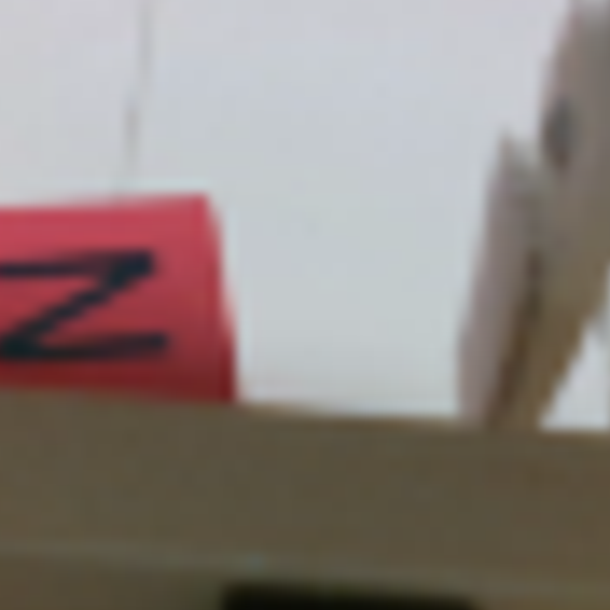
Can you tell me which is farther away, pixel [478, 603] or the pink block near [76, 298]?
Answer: It's the pink block near [76, 298].
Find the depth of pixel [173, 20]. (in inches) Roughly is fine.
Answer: Somewhere near 10 inches.
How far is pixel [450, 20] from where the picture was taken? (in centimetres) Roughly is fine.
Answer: Pixel [450, 20] sits about 25 centimetres away.
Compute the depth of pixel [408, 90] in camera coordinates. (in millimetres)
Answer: 242 millimetres or so.
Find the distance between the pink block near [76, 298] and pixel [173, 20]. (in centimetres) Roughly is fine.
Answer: ~8 centimetres
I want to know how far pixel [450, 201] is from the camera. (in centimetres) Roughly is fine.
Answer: I'd estimate 23 centimetres.
